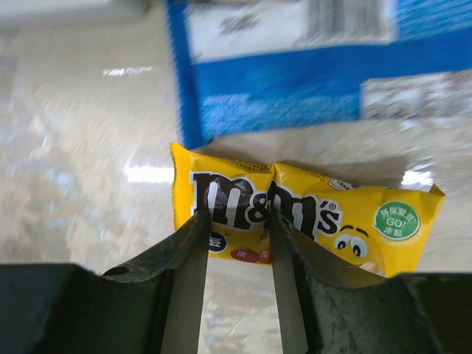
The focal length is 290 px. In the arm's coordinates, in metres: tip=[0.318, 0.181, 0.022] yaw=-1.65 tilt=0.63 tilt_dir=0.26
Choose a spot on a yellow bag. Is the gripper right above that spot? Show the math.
Yellow bag: pixel (374, 226)
Spot straight below the gripper: (239, 216)
Error right in the image ~ 0.063 m
Error up in the image ~ 0.005 m, ignoring height (the point only appears below the landing spot because of the viewpoint)
Image right, in the arm's axes = (cos(yaw), sin(yaw)) = (cos(-1.65), sin(-1.65)) = (-0.079, -0.997)
Image up, in the arm's axes = (-sin(yaw), cos(yaw)) = (0.997, -0.079)
Move = error right * image right + error up * image up = 0.063 * (-0.079, -0.997) + 0.005 * (0.997, -0.079) = (0.000, -0.063) m
New position = tip + move = (0.318, 0.181) + (0.000, -0.063) = (0.318, 0.118) m
Length of the move = sqrt(0.000**2 + (-0.063)**2) = 0.063 m
Lined up (within 0.02 m)? 0.063 >= 0.02, so no
